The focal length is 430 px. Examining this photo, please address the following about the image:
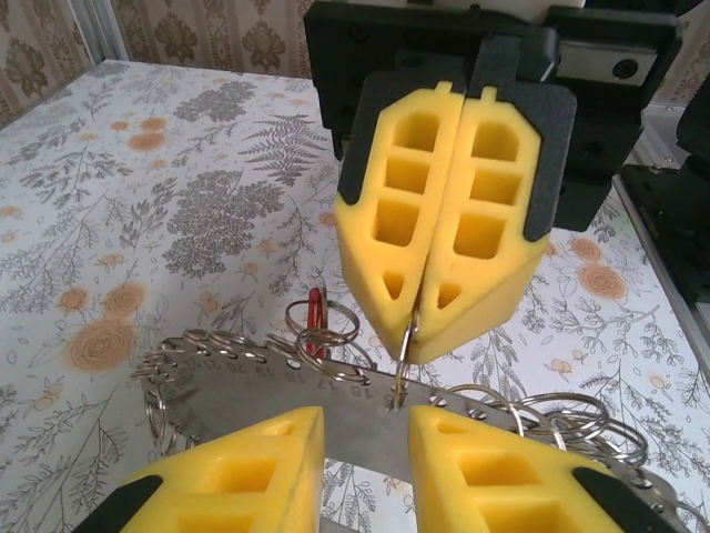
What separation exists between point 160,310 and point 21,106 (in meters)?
0.451

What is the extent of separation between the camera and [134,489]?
2.43 inches

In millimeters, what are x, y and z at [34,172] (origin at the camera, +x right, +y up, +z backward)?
(-336, 98, -444)

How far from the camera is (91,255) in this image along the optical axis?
0.365 metres

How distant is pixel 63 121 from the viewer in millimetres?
520

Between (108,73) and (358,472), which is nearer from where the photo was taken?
(358,472)

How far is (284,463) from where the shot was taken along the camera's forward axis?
0.068 metres

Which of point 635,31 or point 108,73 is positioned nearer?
point 635,31

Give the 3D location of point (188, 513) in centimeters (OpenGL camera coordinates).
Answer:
(-2.4, -3.4, -5.9)

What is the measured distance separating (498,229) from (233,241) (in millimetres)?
321

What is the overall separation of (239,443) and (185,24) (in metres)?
0.753

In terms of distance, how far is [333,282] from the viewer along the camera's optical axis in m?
0.357

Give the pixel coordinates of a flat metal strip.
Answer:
[355, 426]

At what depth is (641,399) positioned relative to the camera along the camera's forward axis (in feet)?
0.968

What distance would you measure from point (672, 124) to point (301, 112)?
505 mm

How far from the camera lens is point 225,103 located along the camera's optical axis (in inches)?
22.41

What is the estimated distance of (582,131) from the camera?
0.427 ft

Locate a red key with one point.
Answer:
[316,317]

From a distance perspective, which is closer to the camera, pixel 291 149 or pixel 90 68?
pixel 291 149
